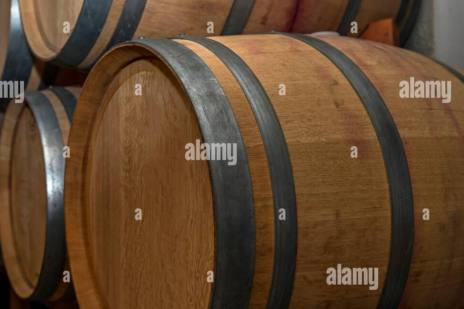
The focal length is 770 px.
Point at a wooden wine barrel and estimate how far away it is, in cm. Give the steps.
Position in the image: (34, 192)
Endpoints: (32, 298), (38, 91)
Size in the image = sqrt((38 - 32)**2 + (298 - 91)**2) = 207 px
Physical size ~ 55.5 cm
Depth = focal length * physical size / size in the image = 770 * 55.5 / 207 = 206.4 cm
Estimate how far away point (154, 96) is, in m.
1.579
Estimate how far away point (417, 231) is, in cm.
151.2
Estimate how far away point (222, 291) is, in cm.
137.2
